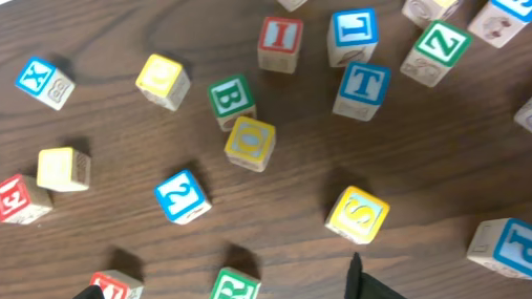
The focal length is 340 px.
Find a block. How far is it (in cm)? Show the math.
Pixel: (513, 248)
Opposite edges: (503, 274), (524, 222)
Apparent span = sqrt((524 - 503)**2 + (274 - 222)**2) = 56 px
True span ~ 3.5 cm
Depth = focal length * true span / apparent span = 340 * 3.5 / 56 = 21.2 cm
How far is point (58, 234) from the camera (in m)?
0.293
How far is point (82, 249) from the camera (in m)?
0.287
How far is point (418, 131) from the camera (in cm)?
26.2
